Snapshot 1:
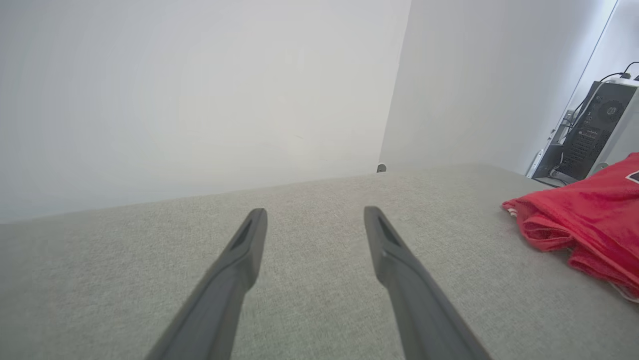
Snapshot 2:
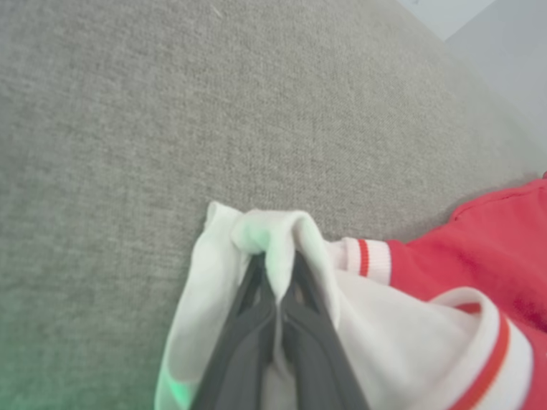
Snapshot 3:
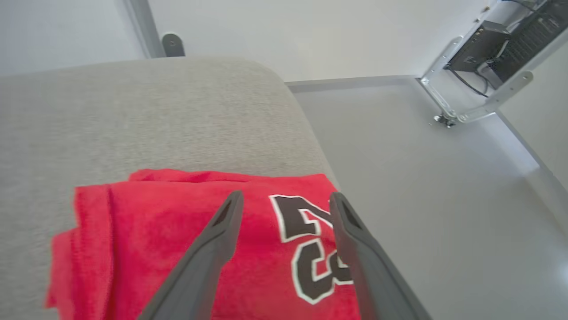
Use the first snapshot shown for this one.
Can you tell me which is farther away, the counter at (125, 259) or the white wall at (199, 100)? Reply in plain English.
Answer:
The white wall lies farther out.
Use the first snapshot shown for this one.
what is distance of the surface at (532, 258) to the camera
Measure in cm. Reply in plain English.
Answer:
I'd say 24.7 centimetres.
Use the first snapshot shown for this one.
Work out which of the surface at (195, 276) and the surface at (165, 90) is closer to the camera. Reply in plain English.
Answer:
The surface at (195, 276) sits closer.
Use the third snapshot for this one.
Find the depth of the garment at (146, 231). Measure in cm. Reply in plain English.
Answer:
Approximately 14.6 centimetres.
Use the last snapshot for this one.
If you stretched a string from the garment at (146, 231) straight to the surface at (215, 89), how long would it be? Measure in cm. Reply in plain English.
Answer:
That's roughly 21.2 centimetres.
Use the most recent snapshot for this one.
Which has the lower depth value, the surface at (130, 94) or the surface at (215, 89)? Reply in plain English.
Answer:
The surface at (130, 94) sits closer.
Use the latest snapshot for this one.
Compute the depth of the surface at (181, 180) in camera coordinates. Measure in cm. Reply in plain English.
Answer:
Close to 19.2 centimetres.
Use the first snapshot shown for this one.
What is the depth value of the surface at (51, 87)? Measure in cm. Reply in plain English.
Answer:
Close to 35.5 centimetres.
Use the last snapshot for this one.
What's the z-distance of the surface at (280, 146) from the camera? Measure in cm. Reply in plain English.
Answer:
Its depth is about 26.7 centimetres.
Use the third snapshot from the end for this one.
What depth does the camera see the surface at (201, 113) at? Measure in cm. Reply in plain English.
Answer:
It's 46.4 centimetres away.
